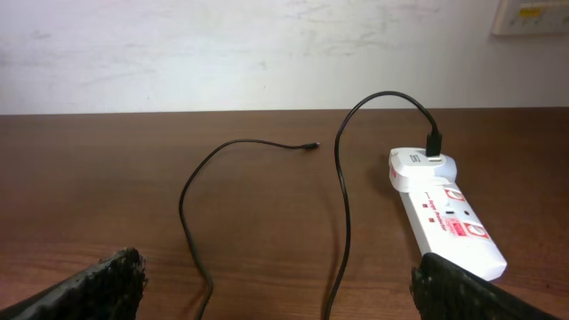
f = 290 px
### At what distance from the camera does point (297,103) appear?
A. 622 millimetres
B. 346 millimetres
A

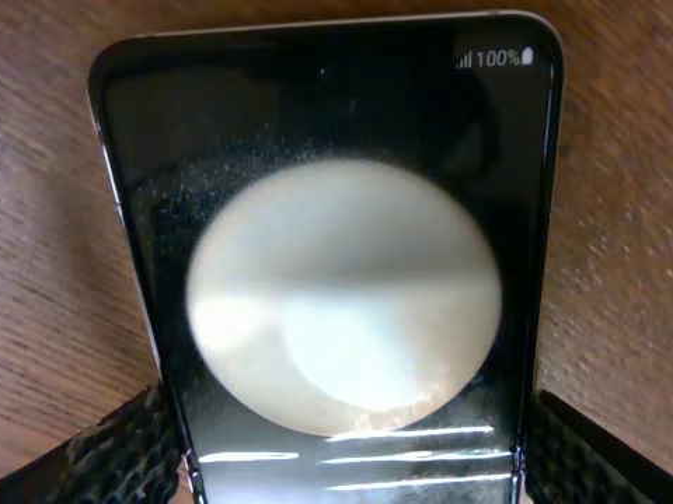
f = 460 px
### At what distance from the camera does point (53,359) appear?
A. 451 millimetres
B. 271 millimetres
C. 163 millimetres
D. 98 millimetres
D

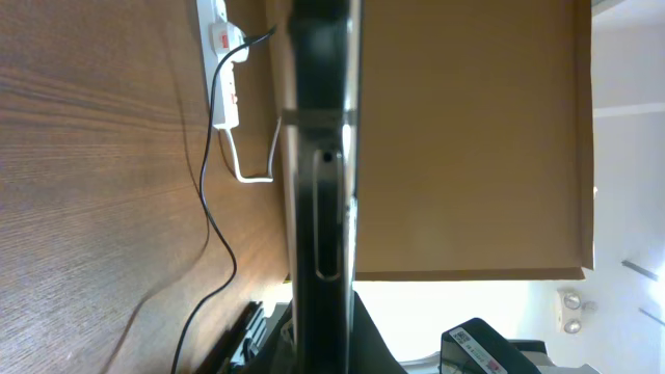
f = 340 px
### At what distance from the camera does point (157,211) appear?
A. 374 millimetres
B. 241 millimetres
A

